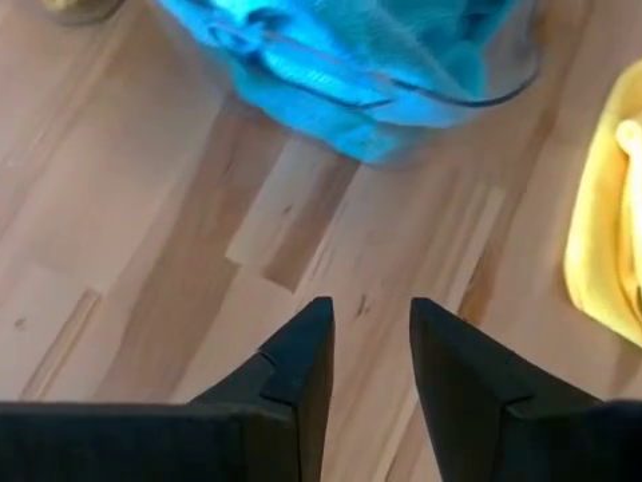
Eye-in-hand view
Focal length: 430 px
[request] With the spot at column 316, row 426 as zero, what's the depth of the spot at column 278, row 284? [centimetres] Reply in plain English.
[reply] It's 16.3 centimetres farther away.
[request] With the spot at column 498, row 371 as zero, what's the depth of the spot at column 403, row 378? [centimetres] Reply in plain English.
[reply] It's 16.9 centimetres farther away.
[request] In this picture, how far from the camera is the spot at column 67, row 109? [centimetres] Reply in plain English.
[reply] Looks like 24.8 centimetres.
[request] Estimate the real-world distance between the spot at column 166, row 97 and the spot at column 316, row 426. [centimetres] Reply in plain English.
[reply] Straight line: 23.0 centimetres.
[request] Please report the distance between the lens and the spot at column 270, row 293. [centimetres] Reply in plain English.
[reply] The depth is 23.8 centimetres.
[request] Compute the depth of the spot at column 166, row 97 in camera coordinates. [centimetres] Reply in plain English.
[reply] 25.4 centimetres or so.
